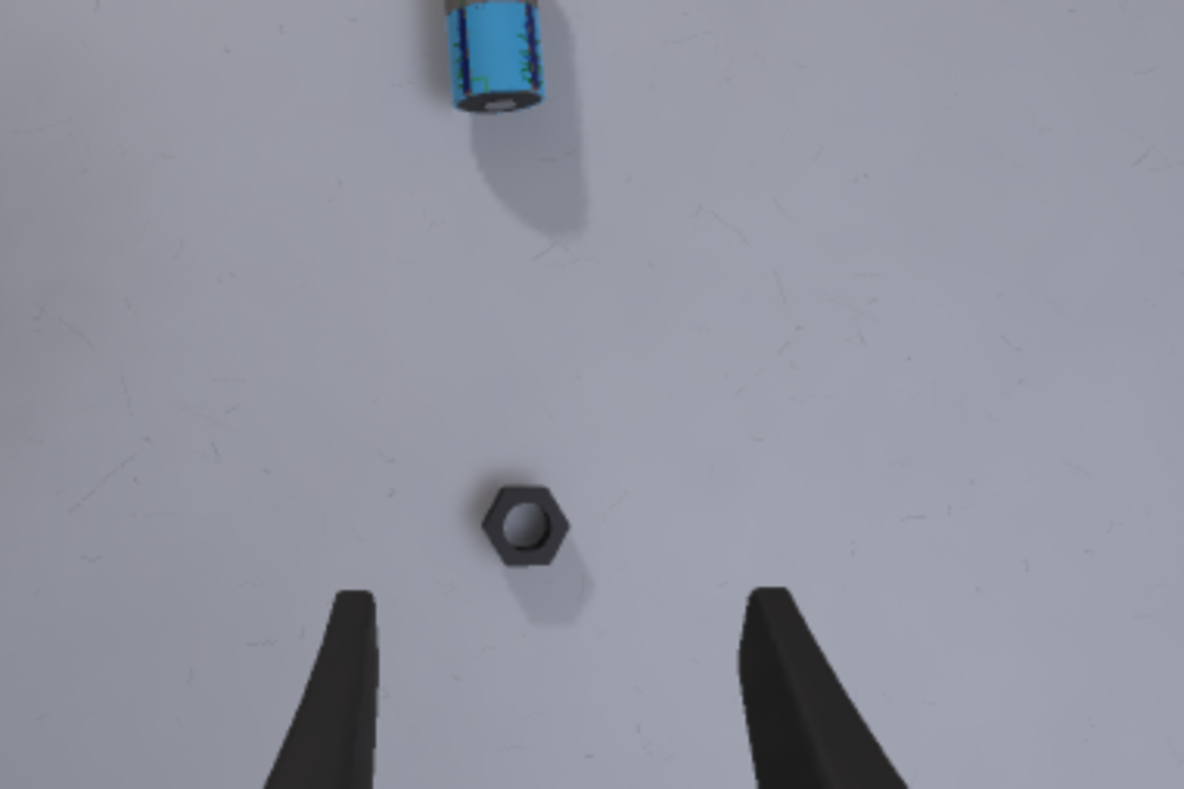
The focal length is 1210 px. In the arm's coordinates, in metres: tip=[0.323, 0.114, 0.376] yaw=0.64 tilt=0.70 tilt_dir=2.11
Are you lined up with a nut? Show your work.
Nut: at (548, 535)
Going straight down, the gripper lands at: (434, 479)
Error right in the image: about 0.038 m
Error up in the image: about -0.019 m
Image right, in the arm's axes = (cos(yaw), sin(yaw)) = (cos(0.64), sin(0.64)) = (0.802, 0.597)
Image up, in the arm's axes = (-sin(yaw), cos(yaw)) = (-0.597, 0.802)
Move = error right * image right + error up * image up = 0.038 * (0.802, 0.597) + (-0.019) * (-0.597, 0.802) = (0.042, 0.007) m
New position = tip + move = (0.323, 0.114) + (0.042, 0.007) = (0.365, 0.121) m
Distance to move = sqrt(0.042^2 + 0.007^2) = 0.043 m
Lined up (within 0.02 m)? 0.043 >= 0.02, so no
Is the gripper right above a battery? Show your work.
Battery: at (492, 17)
Going straight down, the gripper lands at: (434, 479)
Error right in the image: about 0.018 m
Error up in the image: about 0.156 m
Image right, in the arm's axes = (cos(yaw), sin(yaw)) = (cos(0.64), sin(0.64)) = (0.802, 0.597)
Image up, in the arm's axes = (-sin(yaw), cos(yaw)) = (-0.597, 0.802)
Move = error right * image right + error up * image up = 0.018 * (0.802, 0.597) + 0.156 * (-0.597, 0.802) = (-0.079, 0.136) m
New position = tip + move = (0.323, 0.114) + (-0.079, 0.136) = (0.244, 0.250) m
Distance to move = sqrt((-0.079)^2 + 0.136^2) = 0.157 m
Lined up (within 0.02 m)? 0.157 >= 0.02, so no
